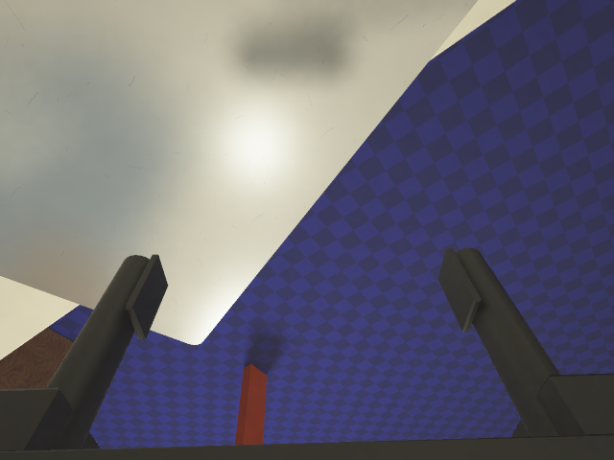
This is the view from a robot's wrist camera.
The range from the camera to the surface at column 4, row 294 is 333 millimeters.
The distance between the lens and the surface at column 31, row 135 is 250 millimeters.
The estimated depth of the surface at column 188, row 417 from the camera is 1594 millimeters.
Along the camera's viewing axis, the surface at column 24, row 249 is 304 millimeters out.
